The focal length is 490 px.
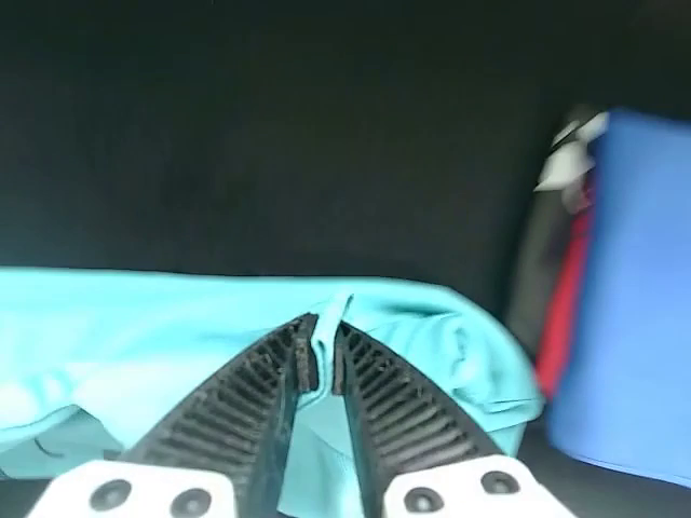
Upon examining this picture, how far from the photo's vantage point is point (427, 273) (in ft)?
0.918

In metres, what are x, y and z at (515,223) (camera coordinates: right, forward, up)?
(0.100, 0.281, 0.016)

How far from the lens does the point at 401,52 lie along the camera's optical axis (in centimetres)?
28.7

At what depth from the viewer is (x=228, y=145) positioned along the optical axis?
0.936ft

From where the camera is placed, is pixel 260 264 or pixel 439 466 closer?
pixel 439 466

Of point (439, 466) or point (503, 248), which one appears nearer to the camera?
point (439, 466)

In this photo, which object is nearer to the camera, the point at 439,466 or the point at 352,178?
the point at 439,466

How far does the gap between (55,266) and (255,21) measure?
0.183 metres

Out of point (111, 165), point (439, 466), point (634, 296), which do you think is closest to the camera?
point (439, 466)

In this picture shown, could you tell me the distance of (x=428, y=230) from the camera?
0.923ft

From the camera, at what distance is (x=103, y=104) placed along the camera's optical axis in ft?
0.943

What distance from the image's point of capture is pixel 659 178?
234 mm

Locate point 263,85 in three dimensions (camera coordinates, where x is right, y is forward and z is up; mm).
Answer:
(-44, 287, 97)

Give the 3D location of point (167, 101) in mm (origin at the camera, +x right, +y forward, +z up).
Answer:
(-100, 287, 87)

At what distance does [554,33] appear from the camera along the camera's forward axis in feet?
0.948

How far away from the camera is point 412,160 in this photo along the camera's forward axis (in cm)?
28.4

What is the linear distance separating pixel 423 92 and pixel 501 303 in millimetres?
130

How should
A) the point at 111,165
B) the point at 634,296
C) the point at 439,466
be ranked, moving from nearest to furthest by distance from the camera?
the point at 439,466 < the point at 634,296 < the point at 111,165

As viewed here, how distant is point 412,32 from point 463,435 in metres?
0.256

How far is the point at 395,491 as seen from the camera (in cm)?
7.5

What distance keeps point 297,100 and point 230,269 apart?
0.346ft

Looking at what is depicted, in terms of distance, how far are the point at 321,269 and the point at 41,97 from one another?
193 millimetres

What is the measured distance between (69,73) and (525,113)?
0.876 feet
